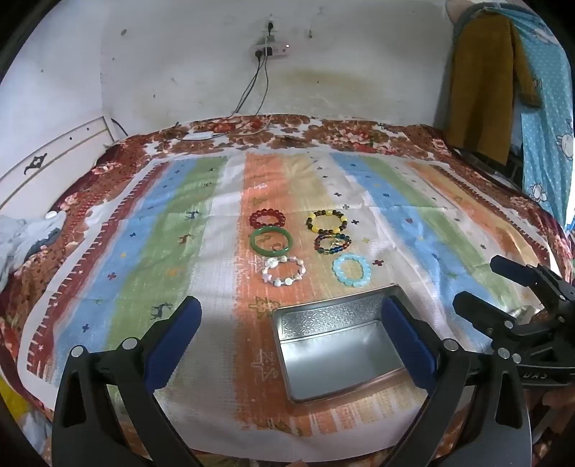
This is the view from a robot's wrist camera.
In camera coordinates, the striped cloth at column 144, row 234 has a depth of 37.7 cm.
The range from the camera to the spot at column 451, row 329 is 22.8 cm.
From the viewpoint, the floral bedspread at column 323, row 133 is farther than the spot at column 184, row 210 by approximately 50.1 cm.
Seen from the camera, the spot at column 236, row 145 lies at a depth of 84.2 cm.
